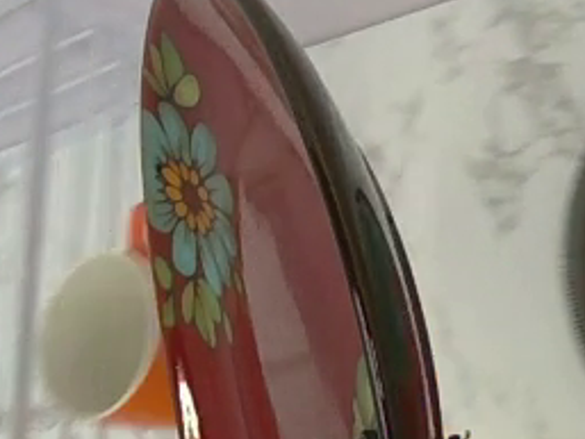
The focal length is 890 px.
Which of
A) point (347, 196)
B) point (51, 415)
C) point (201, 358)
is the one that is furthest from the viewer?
point (51, 415)

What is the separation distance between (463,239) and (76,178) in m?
0.316

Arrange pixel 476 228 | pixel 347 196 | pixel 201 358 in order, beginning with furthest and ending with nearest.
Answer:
pixel 476 228, pixel 201 358, pixel 347 196

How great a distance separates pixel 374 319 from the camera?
4.75 inches

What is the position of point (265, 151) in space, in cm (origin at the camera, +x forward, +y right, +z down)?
(18.2, -0.5, -1.3)

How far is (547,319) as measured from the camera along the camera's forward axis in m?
0.395

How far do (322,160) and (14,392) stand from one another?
1.733 feet

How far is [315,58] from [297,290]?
0.373 metres

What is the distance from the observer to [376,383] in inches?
4.68

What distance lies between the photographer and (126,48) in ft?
1.852

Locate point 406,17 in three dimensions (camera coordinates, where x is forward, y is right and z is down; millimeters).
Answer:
(504, 64, -110)

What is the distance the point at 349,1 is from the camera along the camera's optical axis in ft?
1.643

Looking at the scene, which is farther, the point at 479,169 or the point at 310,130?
the point at 479,169

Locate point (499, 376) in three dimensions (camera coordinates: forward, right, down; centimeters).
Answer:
(40.1, 9.6, 7.2)

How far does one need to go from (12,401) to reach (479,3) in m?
0.391

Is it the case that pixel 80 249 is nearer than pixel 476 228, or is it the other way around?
pixel 476 228

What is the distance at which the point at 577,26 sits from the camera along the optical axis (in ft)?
1.422

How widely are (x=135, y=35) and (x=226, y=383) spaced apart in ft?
1.212

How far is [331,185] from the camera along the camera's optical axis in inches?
5.01

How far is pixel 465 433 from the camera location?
0.403 metres

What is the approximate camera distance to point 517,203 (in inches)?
16.67

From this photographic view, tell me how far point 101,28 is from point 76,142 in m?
0.134
